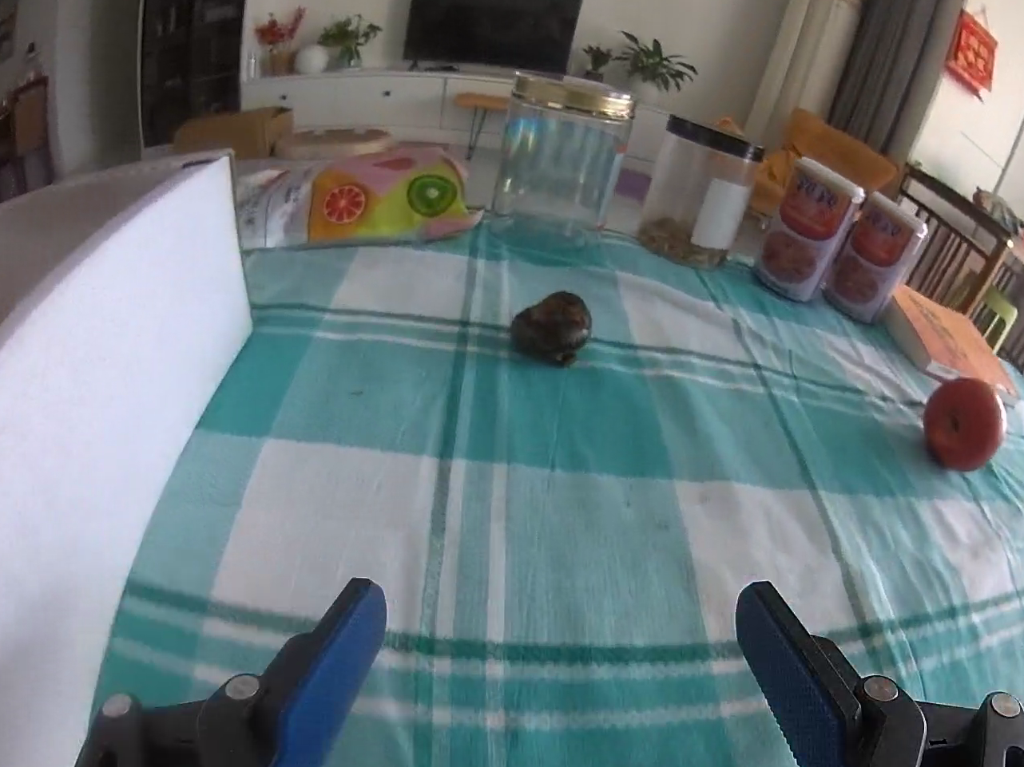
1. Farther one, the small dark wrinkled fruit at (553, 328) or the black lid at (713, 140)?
the black lid
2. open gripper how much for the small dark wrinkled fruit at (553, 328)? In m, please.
about 0.041 m
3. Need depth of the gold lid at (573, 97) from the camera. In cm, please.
about 26.7 cm
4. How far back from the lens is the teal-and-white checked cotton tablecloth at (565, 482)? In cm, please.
about 20.1 cm
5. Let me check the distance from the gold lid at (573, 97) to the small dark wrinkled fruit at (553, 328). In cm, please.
about 17.9 cm
